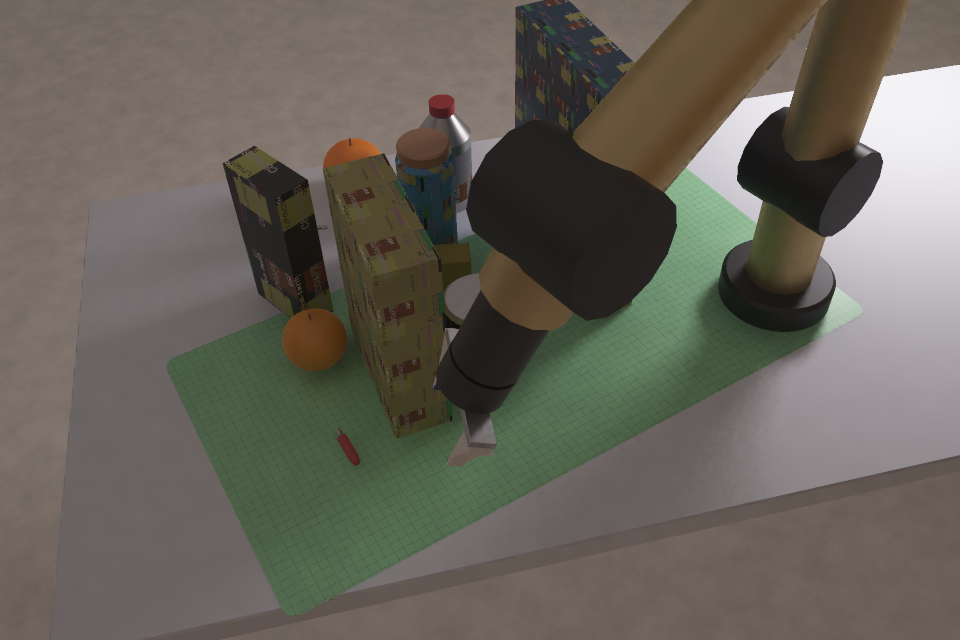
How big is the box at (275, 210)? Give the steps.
Actual size ~ 17.5 cm
Edge pixels: (258, 148), (303, 310)
Size in the image = sqrt((303 - 258)**2 + (310 - 148)**2) = 168 px
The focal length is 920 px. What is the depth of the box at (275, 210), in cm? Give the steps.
Distance = focal length * actual size / size in the image = 920 * 17.5 / 168 = 95.8 cm
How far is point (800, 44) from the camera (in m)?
2.769
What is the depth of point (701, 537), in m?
1.631
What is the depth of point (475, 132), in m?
2.495
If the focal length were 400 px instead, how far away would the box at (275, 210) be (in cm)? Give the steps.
Distance = focal length * actual size / size in the image = 400 * 17.5 / 168 = 41.7 cm
